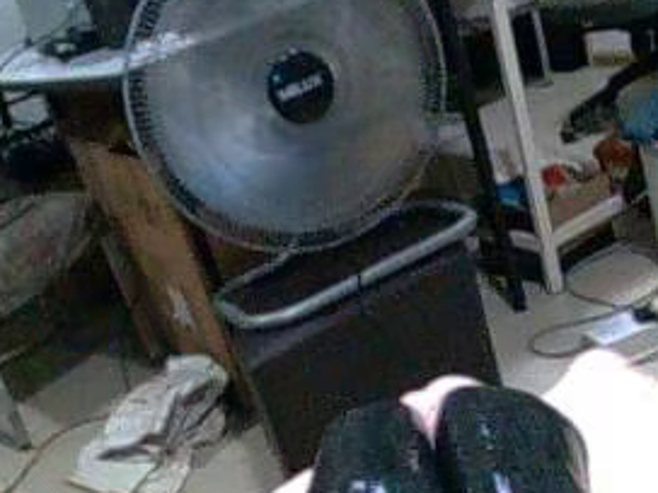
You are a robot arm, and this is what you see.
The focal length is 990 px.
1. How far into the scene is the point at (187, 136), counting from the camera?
~136 cm.
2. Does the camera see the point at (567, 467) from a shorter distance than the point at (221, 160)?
Yes.
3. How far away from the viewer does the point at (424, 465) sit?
~8 cm.
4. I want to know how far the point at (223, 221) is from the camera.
~141 cm.
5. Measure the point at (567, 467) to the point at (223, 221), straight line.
~134 cm.
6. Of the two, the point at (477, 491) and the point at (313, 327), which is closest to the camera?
The point at (477, 491).
